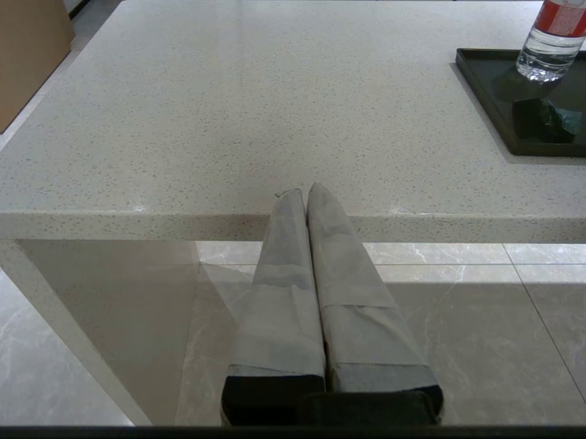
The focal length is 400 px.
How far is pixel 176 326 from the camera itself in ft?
3.460

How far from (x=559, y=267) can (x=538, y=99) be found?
115.7 cm

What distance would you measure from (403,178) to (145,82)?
370 millimetres

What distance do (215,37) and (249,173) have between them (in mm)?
361

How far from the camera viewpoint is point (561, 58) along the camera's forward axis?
54.4cm

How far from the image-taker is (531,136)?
473 millimetres

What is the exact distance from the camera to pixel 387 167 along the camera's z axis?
0.431 m

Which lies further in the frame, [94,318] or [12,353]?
[12,353]

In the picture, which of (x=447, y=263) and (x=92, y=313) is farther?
(x=447, y=263)

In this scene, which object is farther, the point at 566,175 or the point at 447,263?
the point at 447,263

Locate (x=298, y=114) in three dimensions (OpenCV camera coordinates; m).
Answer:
(0.006, -0.132, 0.499)

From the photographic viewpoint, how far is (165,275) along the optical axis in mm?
934

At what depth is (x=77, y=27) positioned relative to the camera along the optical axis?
290.1 cm

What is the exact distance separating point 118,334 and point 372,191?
50.6cm

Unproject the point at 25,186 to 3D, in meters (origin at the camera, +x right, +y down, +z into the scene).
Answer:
(-0.271, -0.034, 0.384)

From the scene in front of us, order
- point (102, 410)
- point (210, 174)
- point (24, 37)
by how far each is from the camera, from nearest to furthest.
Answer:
point (210, 174) < point (102, 410) < point (24, 37)

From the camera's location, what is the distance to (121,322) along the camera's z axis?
0.666m

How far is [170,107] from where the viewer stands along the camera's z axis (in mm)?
499

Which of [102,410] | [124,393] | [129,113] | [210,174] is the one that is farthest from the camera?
[102,410]

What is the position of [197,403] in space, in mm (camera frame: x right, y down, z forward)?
(-267, 513, 1078)

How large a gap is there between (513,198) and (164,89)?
439 millimetres

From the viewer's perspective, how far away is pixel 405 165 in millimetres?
436

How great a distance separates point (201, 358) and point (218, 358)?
0.162 feet
